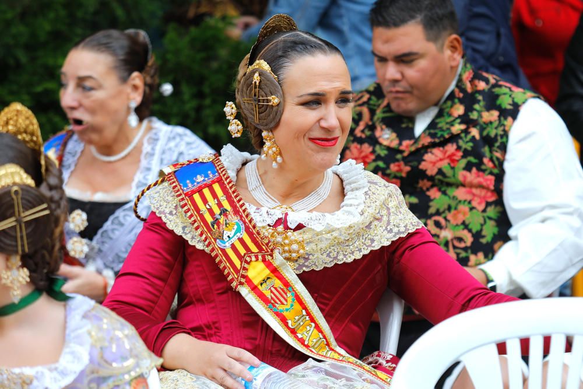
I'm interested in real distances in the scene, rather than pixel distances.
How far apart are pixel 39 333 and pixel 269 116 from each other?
5.93 ft

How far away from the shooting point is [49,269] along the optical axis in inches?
152

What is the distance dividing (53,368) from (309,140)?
184cm

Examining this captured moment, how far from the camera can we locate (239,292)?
5.34m

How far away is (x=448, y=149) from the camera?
726cm

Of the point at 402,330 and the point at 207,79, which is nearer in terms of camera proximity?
the point at 402,330

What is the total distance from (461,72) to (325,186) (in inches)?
79.8

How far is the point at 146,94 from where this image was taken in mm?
8586

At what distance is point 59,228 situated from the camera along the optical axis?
3.86 m

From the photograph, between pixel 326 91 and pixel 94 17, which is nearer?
pixel 326 91

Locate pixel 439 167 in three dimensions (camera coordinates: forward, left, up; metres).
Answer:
(7.21, -0.65, 0.12)

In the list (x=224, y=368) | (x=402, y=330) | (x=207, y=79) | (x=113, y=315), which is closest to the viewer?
(x=113, y=315)

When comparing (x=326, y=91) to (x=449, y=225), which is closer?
(x=326, y=91)

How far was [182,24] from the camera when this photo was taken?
12.0 m

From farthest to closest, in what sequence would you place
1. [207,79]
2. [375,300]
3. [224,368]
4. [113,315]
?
[207,79], [375,300], [224,368], [113,315]

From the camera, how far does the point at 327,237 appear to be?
5320 millimetres

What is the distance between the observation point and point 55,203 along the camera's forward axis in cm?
376

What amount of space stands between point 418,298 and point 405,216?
318mm

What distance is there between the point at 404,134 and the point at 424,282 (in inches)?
86.9

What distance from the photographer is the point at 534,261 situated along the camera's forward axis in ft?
22.4

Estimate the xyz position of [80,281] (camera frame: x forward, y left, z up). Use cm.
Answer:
(732, 94, -39)

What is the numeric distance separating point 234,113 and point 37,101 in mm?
4826

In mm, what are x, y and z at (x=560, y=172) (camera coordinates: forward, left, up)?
(6988, -1140, 91)
